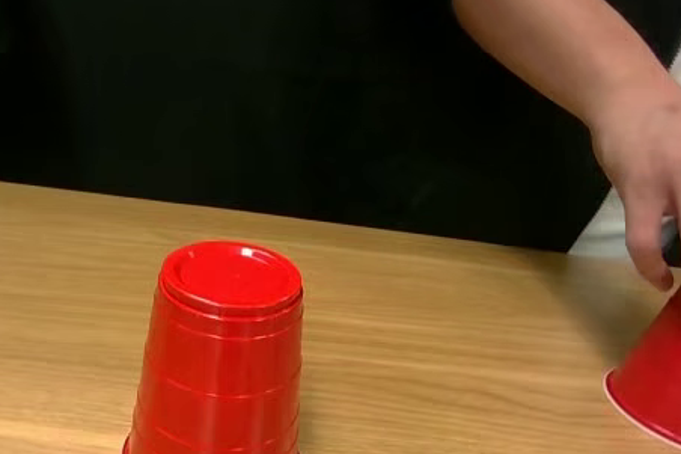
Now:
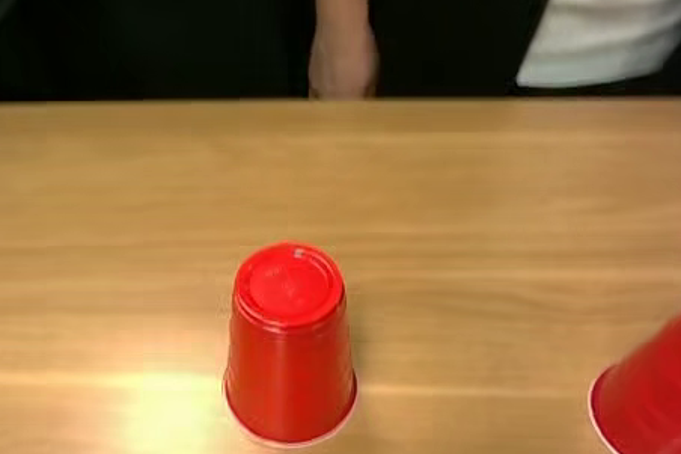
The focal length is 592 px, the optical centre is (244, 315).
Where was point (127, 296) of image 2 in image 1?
[26, 343]
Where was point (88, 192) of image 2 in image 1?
[8, 249]
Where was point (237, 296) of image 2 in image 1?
[167, 277]
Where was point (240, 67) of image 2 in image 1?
[195, 180]
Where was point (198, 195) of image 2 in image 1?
[133, 267]
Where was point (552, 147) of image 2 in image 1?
[505, 275]
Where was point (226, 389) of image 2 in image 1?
[132, 447]
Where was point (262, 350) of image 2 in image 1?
[190, 348]
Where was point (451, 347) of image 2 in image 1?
[418, 433]
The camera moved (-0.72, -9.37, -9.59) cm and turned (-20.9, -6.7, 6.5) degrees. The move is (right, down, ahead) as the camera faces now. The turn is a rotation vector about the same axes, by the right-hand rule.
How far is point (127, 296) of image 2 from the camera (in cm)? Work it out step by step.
Same point in image 1: (26, 343)
Lens distortion: small
Corrected for the turn = (26, 343) rotated by (20.9, 6.7, -6.5) degrees = (87, 145)
Parallax in y = 145 − 296 = -151 px
Pixels from centre = 145 − 315 = -170 px
Depth = (focal length × move down − pixels from centre × move ahead) / parallax = (592 × (-9.37) − (-170) × (-9.59)) / (-151) = (-5547.04 − 1630.3) / (-151) = -7177.34 / (-151) = 47.5 cm
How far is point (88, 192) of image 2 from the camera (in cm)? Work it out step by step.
Same point in image 1: (8, 249)
Lens distortion: small
Corrected for the turn = (8, 249) rotated by (20.9, 6.7, -6.5) degrees = (46, 45)
Parallax in y = 45 − 192 = -147 px
Pixels from centre = 45 − 315 = -270 px
Depth = (focal length × move down − pixels from centre × move ahead) / parallax = (592 × (-9.37) − (-270) × (-9.59)) / (-147) = (-5547.04 − 2589.3) / (-147) = -8136.34 / (-147) = 55.3 cm
